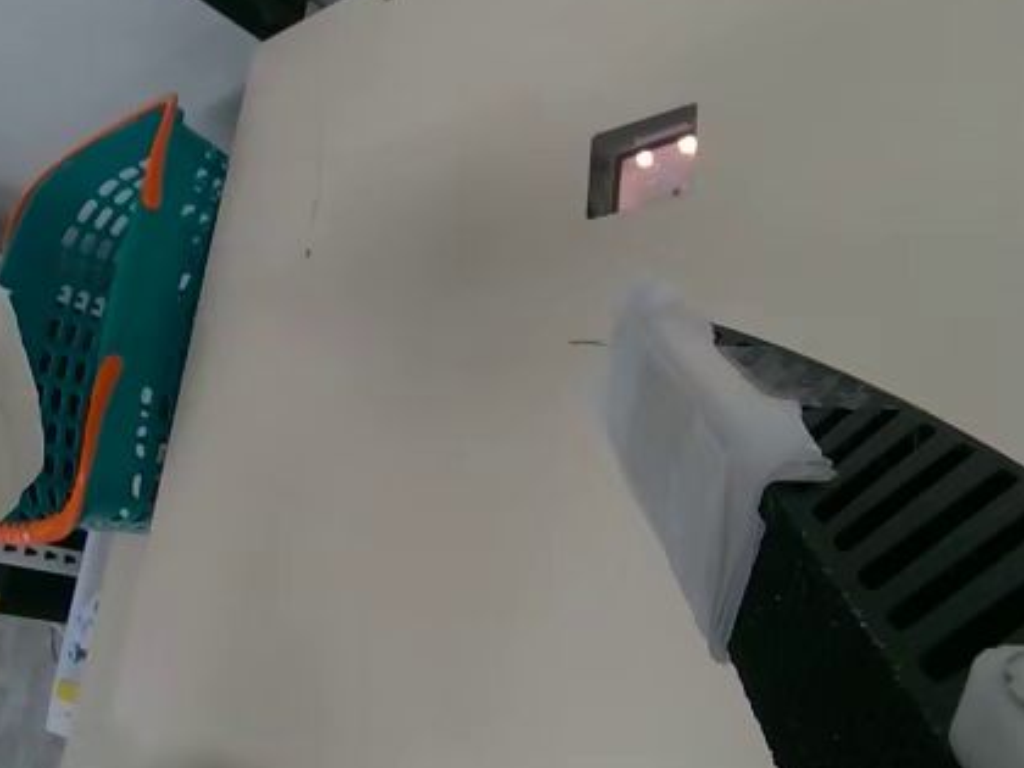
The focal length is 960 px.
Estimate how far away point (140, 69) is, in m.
0.964
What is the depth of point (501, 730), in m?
0.447
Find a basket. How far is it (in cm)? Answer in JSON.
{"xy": [71, 247], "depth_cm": 94.8}
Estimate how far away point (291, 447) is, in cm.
62.0
